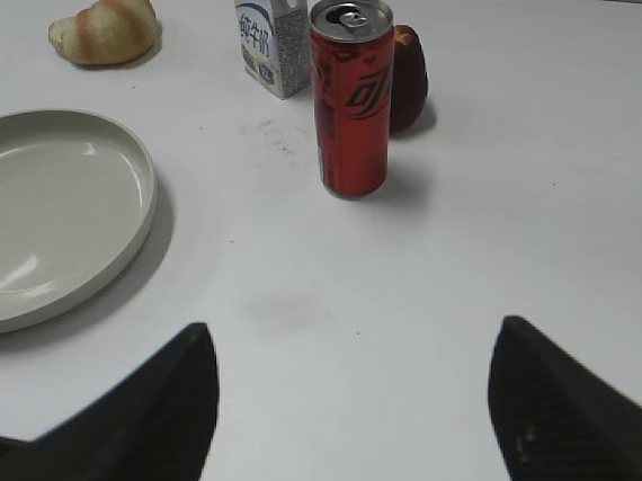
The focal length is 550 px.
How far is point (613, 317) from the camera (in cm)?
37.5
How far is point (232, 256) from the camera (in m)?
0.410
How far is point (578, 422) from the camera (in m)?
0.084
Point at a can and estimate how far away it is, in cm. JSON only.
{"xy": [351, 33], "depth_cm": 33.7}
